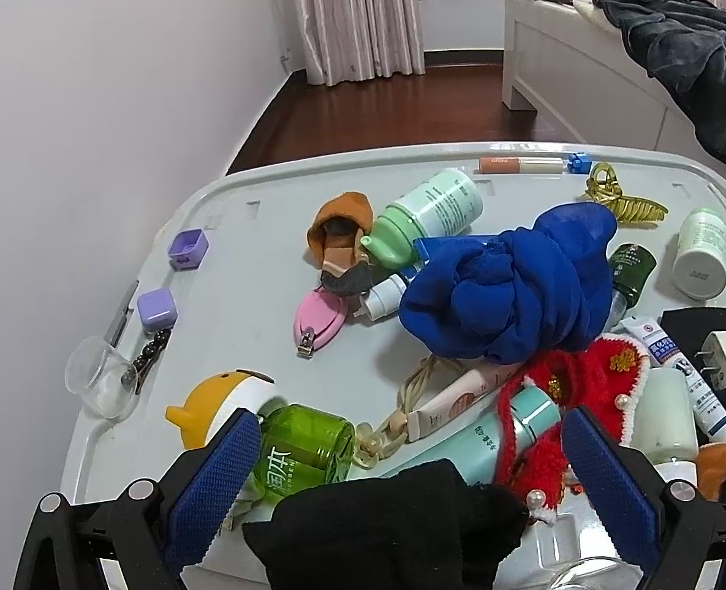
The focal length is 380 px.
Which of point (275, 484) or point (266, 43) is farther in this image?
point (266, 43)

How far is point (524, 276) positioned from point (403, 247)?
3.70 inches

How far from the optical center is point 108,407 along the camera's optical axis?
22.9 centimetres

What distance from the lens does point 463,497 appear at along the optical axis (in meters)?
0.118

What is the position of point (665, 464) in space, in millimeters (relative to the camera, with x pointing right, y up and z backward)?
(130, -74, -112)

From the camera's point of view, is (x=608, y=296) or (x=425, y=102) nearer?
(x=608, y=296)

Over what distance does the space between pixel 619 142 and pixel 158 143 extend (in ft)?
3.158

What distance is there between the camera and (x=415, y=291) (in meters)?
0.184

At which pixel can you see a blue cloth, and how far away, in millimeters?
(508, 291), 163 millimeters

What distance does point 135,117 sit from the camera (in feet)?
1.941

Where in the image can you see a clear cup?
(98, 380)

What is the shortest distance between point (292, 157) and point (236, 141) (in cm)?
22.1

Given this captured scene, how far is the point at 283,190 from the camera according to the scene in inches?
14.60

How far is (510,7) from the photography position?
94.2cm

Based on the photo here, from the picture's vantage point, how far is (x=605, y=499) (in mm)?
67

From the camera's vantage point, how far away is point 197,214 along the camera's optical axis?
0.378m

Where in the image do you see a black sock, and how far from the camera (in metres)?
[385,535], 0.106 metres

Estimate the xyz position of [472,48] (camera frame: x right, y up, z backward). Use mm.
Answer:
(525, 1302, -1610)

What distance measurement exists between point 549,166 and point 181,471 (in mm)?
367

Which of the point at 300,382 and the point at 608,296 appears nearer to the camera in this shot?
the point at 608,296
